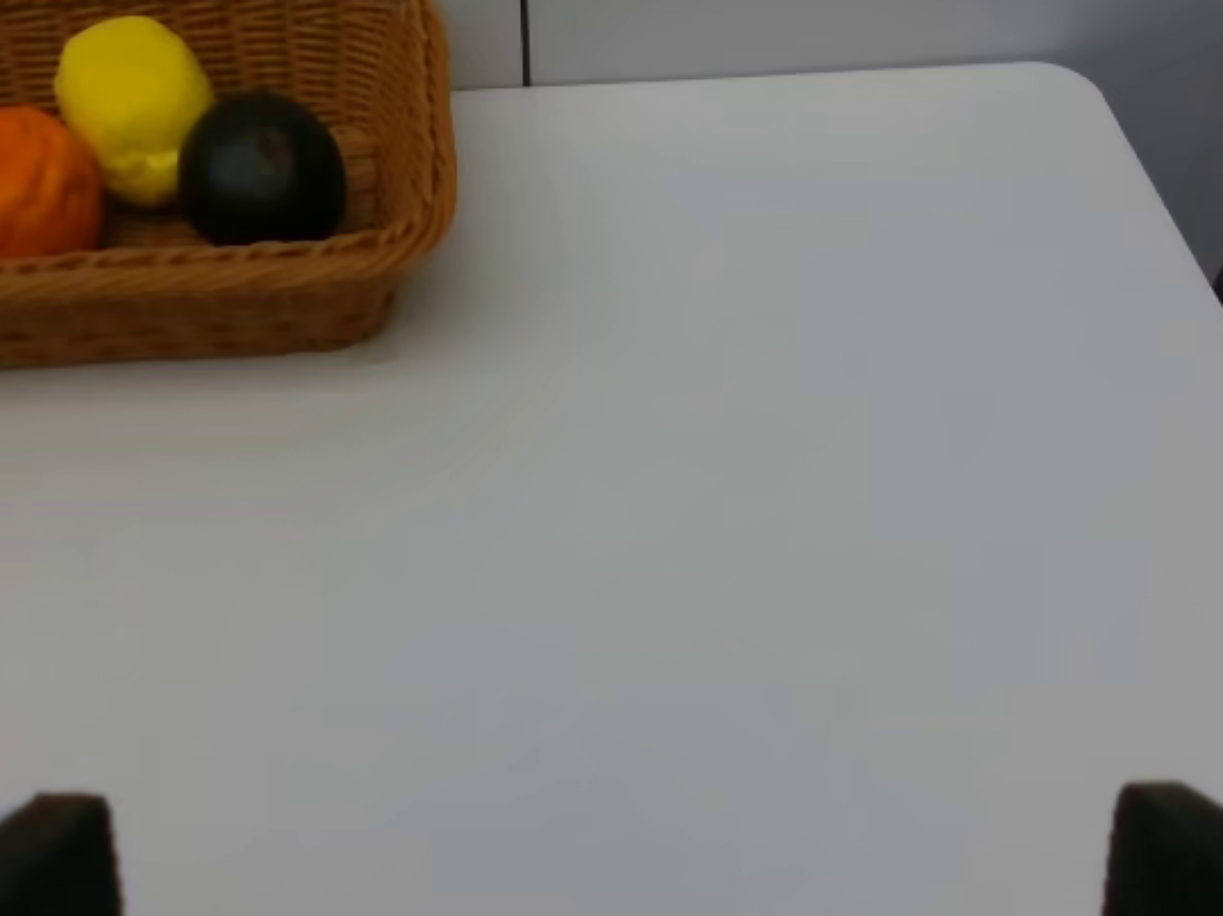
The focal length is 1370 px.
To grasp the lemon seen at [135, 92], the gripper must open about 5.3 cm.
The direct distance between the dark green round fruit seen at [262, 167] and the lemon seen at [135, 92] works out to 6.5 cm.
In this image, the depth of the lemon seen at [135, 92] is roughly 53.0 cm.
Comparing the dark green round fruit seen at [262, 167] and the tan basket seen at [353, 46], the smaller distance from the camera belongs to the dark green round fruit.
